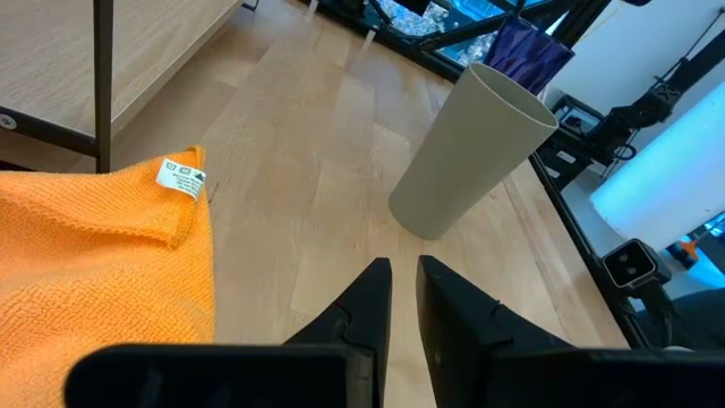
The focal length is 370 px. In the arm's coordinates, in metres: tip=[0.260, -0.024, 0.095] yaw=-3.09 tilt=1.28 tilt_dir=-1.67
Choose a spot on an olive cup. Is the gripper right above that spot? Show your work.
Olive cup: pixel (470, 153)
Where the gripper would land: below the image
Gap right in the image ≈ 0.078 m
Gap up in the image ≈ 0.154 m
Image right, in the arm's axes = (cos(yaw), sin(yaw)) = (cos(-3.09), sin(-3.09)) = (-0.999, -0.052)
Image up, in the arm's axes = (-sin(yaw), cos(yaw)) = (0.052, -0.999)
Move = gap right * image right + gap up * image up = 0.078 * (-0.999, -0.052) + 0.154 * (0.052, -0.999) = (-0.070, -0.158) m
Goal = tip + move = (0.260, -0.024) + (-0.070, -0.158) = (0.190, -0.182) m
Distance to move = sqrt((-0.070)^2 + (-0.158)^2) = 0.173 m
Lined up (within 0.02 m)? 0.173 >= 0.02, so no
